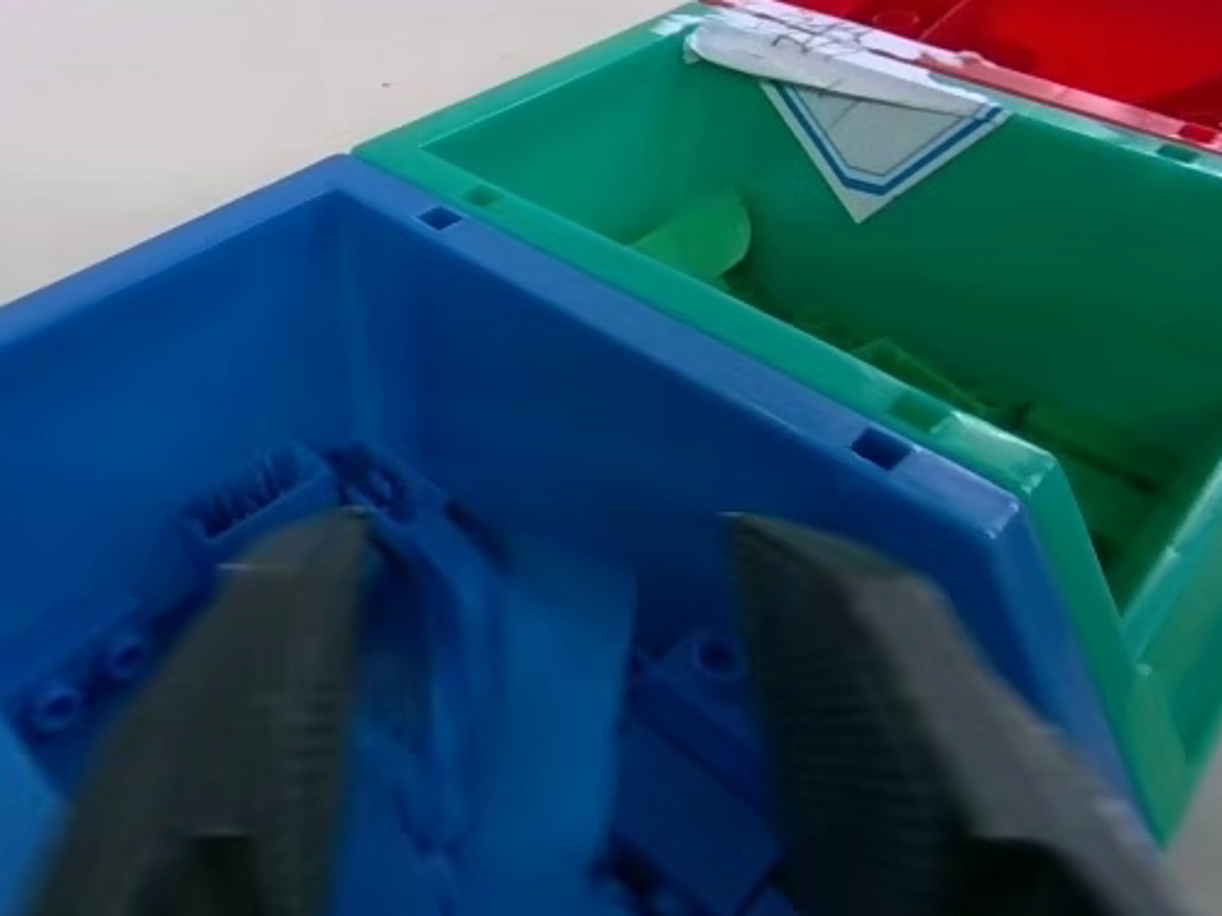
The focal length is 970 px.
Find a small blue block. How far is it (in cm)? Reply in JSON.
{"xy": [679, 821], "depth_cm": 15.2}
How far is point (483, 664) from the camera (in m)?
0.17
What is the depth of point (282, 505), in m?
0.20
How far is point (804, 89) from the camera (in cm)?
23.7
